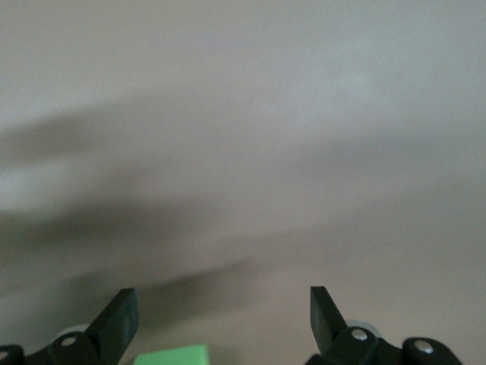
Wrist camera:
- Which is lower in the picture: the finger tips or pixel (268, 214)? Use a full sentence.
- The finger tips are lower in the picture.
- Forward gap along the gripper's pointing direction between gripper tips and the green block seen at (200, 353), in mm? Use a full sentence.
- Projected onto the approach axis, the distance from the fingertips to the green block seen at (200, 353) comes to 82 millimetres.
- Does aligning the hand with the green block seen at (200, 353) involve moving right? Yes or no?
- No.
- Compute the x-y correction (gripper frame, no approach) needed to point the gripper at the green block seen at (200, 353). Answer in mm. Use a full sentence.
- Aligning the claw with the green block seen at (200, 353) in the end effector's frame takes 28 millimetres left and 99 millimetres down.
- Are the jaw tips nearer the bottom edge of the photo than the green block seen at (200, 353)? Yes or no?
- No.
